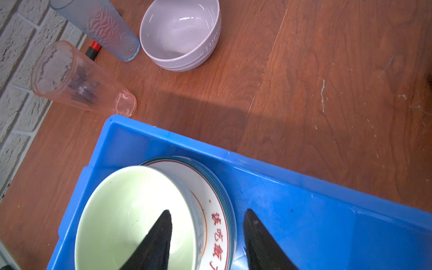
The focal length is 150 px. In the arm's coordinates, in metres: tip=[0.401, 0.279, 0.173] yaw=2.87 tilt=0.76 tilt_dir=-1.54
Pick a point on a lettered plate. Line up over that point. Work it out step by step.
Lettered plate: pixel (217, 231)
Going straight down, the gripper lands at: (232, 190)
Offset right in the picture ≈ -0.018 m
Offset up in the picture ≈ -0.044 m
Picture right, in the arm's axes = (cos(yaw), sin(yaw)) = (cos(2.87), sin(2.87)) = (-0.963, 0.268)
Picture up, in the arm's axes = (-sin(yaw), cos(yaw)) = (-0.268, -0.963)
Move = offset right · picture right + offset up · picture up = -0.018 · (-0.963, 0.268) + (-0.044) · (-0.268, -0.963) = (0.029, 0.038) m
Goal = tip + move = (0.401, 0.279) + (0.029, 0.038) = (0.430, 0.317) m
Length of the move = √(0.029² + 0.038²) = 0.048 m
Lined up already (within 0.02 m)? 0.048 ≥ 0.02, so no
